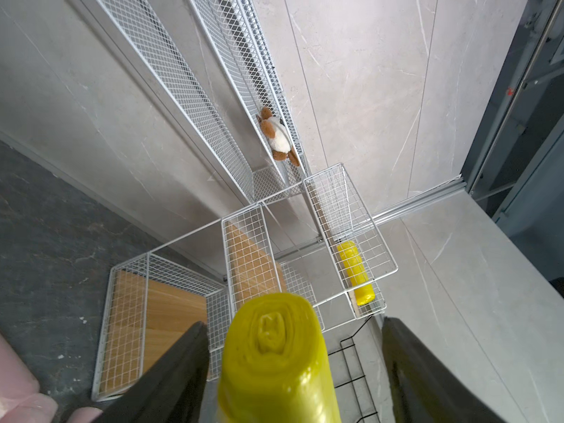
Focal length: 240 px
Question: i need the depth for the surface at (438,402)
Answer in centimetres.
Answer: 6.4 cm

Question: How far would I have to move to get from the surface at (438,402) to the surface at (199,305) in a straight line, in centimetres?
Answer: 69.7 cm

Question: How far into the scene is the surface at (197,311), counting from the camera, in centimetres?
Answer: 65.9 cm

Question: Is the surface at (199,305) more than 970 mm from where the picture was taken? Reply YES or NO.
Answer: NO

